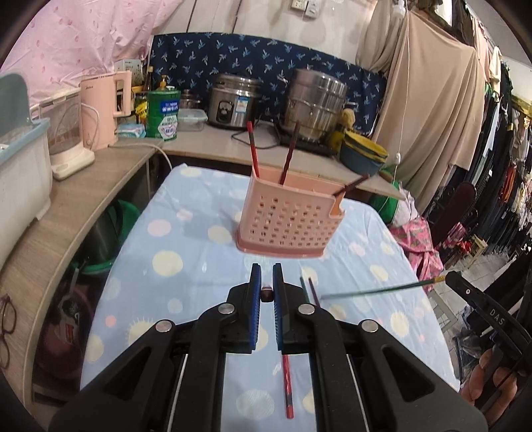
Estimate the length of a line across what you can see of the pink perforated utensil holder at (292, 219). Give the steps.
Real size ≈ 15.9 cm
Edges: (282, 256), (302, 174)
Apparent size = √((302 - 282)² + (256 - 174)²) = 84 px
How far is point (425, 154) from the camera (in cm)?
102.9
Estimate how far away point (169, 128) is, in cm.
62.0
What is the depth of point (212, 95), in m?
0.797
